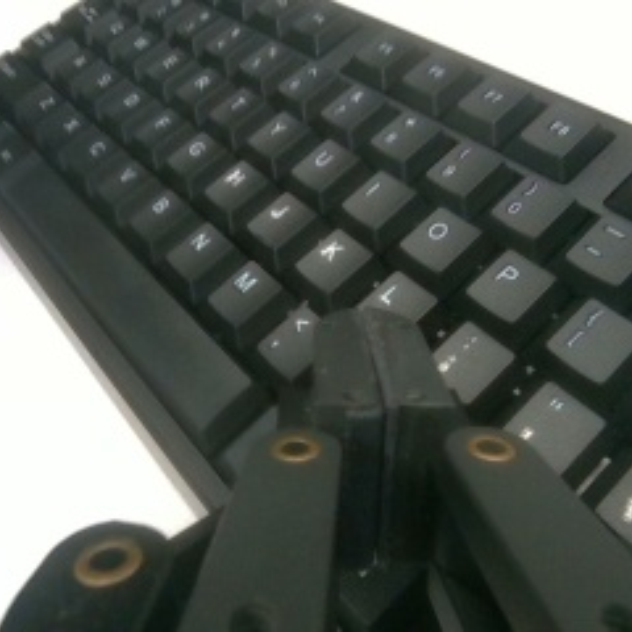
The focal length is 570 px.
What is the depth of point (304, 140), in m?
0.152
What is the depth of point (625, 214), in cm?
12.3
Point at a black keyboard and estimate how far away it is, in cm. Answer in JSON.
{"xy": [251, 164], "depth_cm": 15.9}
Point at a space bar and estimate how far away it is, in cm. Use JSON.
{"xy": [211, 398], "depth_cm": 11.9}
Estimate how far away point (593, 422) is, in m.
0.099
